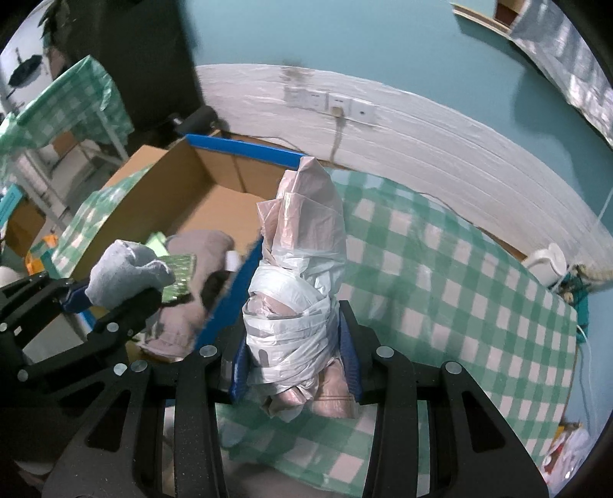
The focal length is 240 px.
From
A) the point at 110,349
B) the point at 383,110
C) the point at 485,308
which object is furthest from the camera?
the point at 383,110

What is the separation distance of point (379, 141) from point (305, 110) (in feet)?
0.965

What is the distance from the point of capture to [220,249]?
1.033 ft

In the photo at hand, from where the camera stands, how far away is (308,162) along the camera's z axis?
3.77 inches

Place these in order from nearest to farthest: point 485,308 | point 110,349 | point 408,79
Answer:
point 110,349 < point 485,308 < point 408,79

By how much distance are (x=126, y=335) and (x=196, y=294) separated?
0.164m

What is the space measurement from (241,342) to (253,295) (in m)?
0.020

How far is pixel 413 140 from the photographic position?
63.8 centimetres

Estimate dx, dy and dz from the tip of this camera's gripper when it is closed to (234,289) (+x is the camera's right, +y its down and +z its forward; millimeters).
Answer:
(-55, -2, 70)

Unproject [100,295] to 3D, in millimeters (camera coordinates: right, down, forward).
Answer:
(-111, 26, 97)

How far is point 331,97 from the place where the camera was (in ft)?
2.197

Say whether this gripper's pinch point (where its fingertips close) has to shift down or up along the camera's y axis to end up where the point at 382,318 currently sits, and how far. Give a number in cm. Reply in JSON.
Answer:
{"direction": "down", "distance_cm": 5.2}

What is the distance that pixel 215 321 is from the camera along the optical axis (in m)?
0.184

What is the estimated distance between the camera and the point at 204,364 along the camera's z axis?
0.067m

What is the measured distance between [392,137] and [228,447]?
868 mm

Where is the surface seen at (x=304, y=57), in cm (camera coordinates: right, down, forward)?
(2.4, -62.3, 58.6)

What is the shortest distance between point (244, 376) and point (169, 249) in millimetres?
301

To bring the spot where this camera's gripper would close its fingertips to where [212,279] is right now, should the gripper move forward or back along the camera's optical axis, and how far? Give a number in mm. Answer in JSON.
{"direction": "forward", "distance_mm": 120}

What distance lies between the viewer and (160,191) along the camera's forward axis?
1.076 ft

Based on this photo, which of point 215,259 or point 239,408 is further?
point 215,259

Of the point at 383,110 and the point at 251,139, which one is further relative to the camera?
the point at 251,139

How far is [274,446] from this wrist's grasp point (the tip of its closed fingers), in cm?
20.0

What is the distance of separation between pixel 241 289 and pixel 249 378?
0.422 ft

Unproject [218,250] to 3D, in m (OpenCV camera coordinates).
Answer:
(-0.106, 0.002, 0.311)

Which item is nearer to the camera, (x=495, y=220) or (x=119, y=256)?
(x=119, y=256)

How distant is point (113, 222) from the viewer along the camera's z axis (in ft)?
0.862

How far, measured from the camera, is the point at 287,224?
0.097 metres
